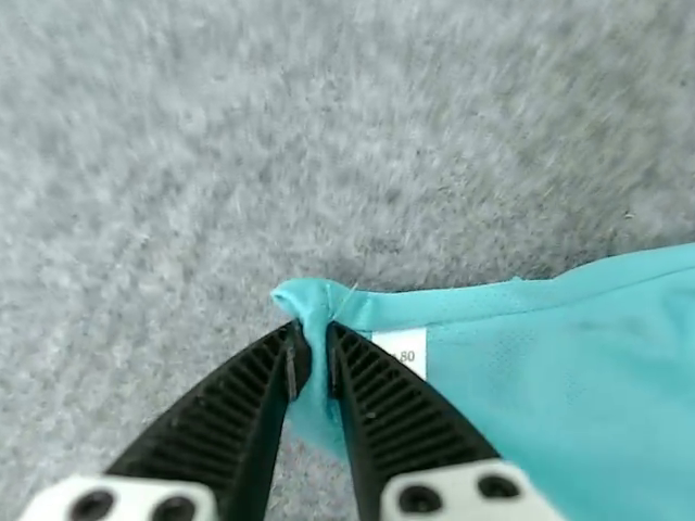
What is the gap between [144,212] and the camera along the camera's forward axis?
0.127 metres

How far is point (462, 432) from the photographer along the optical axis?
0.088m

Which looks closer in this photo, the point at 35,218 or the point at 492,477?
the point at 492,477

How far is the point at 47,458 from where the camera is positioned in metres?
0.137

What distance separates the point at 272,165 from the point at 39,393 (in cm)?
8.8

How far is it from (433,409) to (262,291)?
0.058m

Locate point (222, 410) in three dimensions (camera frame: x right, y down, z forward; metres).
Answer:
(-0.021, 0.030, 0.094)

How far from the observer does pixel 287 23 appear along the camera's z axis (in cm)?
12.1

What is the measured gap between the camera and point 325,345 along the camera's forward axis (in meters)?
0.128

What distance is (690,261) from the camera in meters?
0.134

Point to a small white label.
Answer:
[399, 348]

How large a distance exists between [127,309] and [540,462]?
0.122 m

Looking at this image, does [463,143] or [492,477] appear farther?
[463,143]

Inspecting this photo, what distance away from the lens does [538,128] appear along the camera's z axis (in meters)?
0.132

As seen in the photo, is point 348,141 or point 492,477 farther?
point 348,141

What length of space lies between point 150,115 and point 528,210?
0.333 ft

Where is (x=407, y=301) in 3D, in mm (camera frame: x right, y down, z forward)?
(20, 13, 134)

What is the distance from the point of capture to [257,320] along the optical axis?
0.441ft
